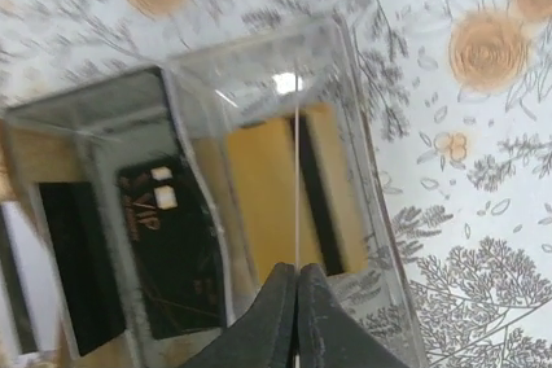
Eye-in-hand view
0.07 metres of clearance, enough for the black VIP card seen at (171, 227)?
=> Yes
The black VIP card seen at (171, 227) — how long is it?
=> 0.095 metres
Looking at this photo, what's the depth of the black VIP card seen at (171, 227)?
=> 0.303 metres
